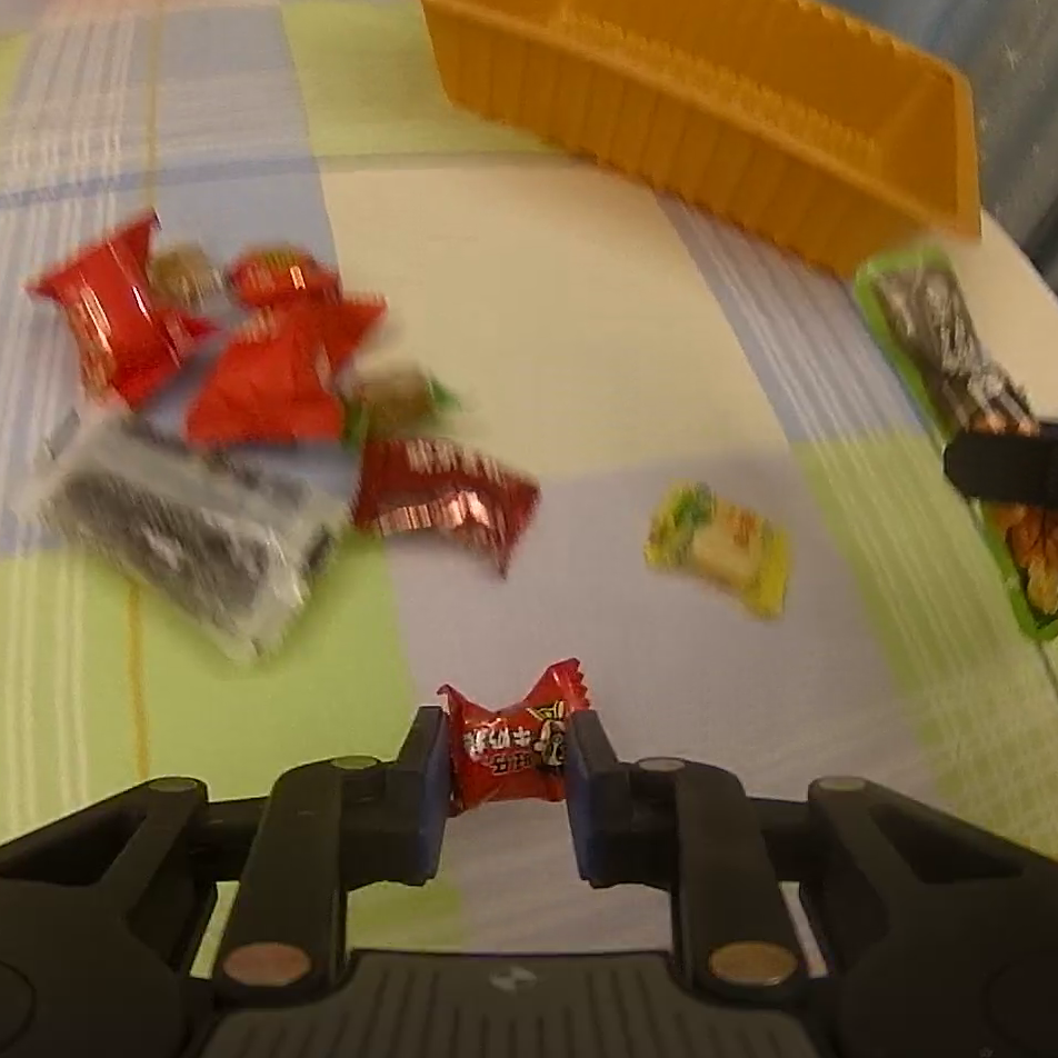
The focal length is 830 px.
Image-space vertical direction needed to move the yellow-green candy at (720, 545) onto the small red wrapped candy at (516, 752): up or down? down
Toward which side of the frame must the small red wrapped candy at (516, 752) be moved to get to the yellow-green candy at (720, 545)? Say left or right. right
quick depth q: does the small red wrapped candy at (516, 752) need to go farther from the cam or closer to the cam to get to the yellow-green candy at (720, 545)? farther
